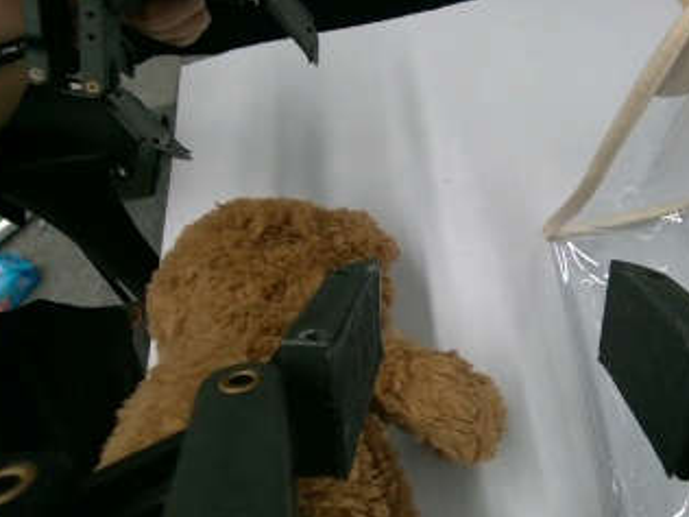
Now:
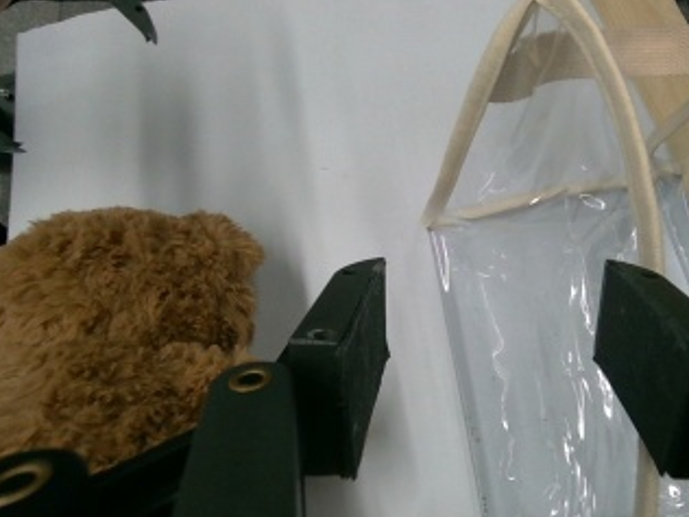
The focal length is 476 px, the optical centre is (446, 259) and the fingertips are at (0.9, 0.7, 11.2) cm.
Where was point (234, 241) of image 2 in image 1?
[378, 234]
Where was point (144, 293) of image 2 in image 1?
[312, 269]
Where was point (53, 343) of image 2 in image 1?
[239, 305]
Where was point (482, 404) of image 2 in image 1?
[609, 413]
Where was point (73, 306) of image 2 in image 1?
[255, 274]
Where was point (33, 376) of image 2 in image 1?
[227, 331]
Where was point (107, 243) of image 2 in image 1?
[281, 223]
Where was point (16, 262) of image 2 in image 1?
[209, 234]
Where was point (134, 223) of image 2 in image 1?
[299, 209]
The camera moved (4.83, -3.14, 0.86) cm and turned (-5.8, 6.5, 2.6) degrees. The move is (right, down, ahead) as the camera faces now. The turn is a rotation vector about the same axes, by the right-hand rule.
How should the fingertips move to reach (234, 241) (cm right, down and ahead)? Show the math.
Same point in image 1: (378, 234)
Lens distortion: small
Without the rotation = (378, 234) rotated by (5.8, -6.5, -2.6) degrees = (318, 189)
Shift in x = 318 - 234 = 84 px
Pixels from centre = 318 - 446 = -128 px
Depth = (focal length · move right - pixels from centre · move ahead) / shift = (476 · 4.83 - (-128) · 0.86) / 84 = (2299.08 - (-110.08)) / 84 = 2409.16 / 84 = 28.7 cm
Right of the camera = (x - centre x) · depth / focal length = (234 - 446) · 28.7 / 476 = -12.8 cm
Down from the camera = (y - centre y) · depth / focal length = (241 - 259) · 28.7 / 476 = -1.1 cm
From the fingertips = (right, down, depth) - fingertips = (-12.8, -1.1, 28.7) - (0.9, 0.7, 11.2) = (-13.7, -1.8, 17.5) cm
Between the fingers? no
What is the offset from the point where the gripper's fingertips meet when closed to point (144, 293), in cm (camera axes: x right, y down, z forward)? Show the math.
Same point in image 1: (312, 269)
Lens distortion: small
Without the rotation = (312, 269) rotated by (5.8, -6.5, -2.6) degrees = (251, 228)
Shift in x = 251 - 144 = 107 px
Pixels from centre = 251 - 446 = -195 px
Depth = (focal length · move right - pixels from centre · move ahead) / shift = (476 · 4.83 - (-195) · 0.86) / 107 = (2299.08 - (-167.7)) / 107 = 2466.78 / 107 = 23.1 cm
Right of the camera ≈ -14.8 cm
Down from the camera ≈ 1.7 cm
From the fingertips = (right, down, depth) - fingertips = (-14.8, 1.7, 23.1) - (0.9, 0.7, 11.2) = (-15.7, 1.0, 11.9) cm
Between the fingers? no
